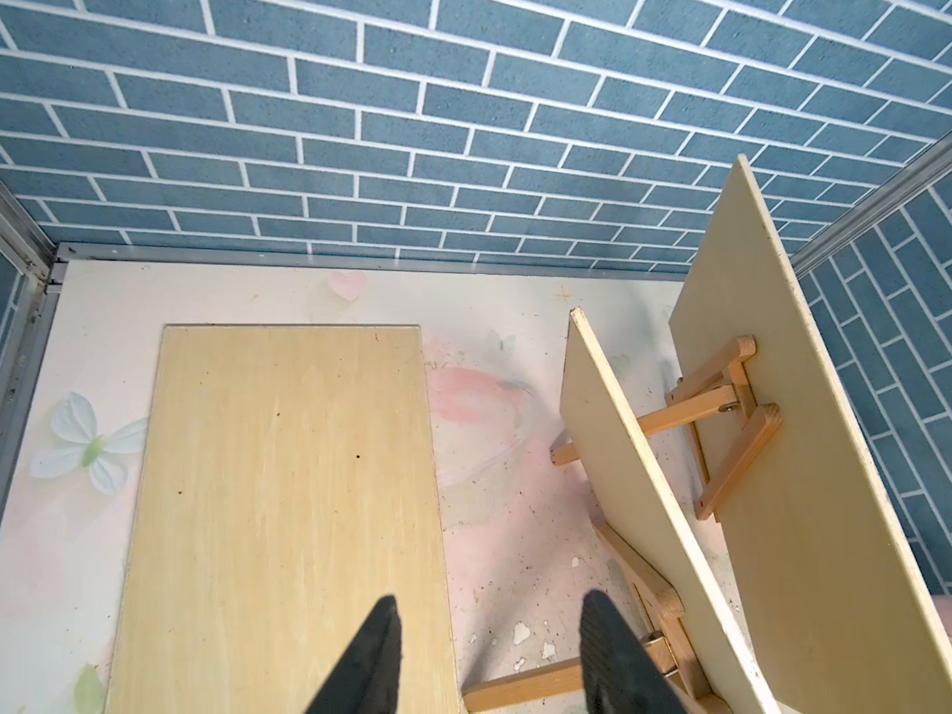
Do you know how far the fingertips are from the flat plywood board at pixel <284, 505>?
450mm

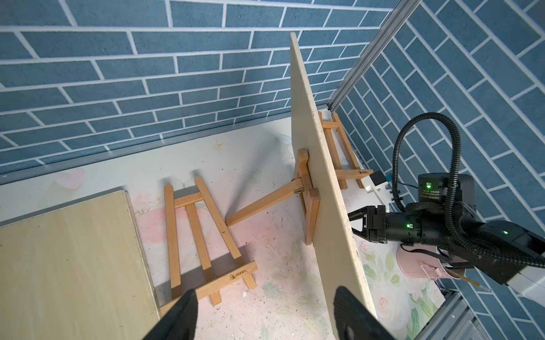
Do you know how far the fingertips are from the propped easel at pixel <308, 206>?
234mm

